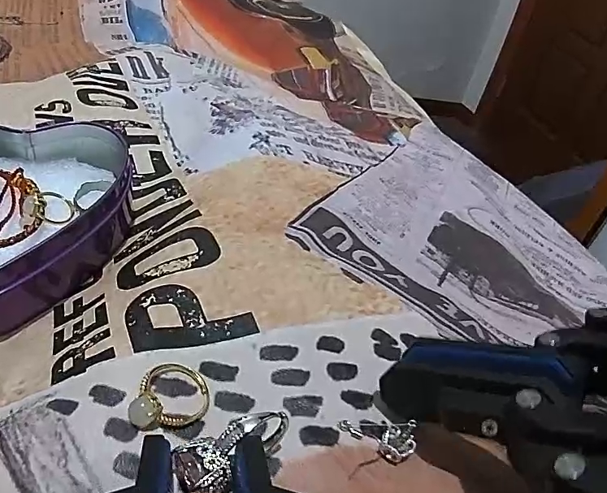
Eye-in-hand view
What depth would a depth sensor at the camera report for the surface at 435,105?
~217.1 cm
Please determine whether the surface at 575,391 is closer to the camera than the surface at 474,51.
yes
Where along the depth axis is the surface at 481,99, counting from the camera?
~212.8 cm
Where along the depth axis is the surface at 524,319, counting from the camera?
~23.7 cm
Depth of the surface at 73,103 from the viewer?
~27.8 cm
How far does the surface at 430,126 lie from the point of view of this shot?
~43.9 cm
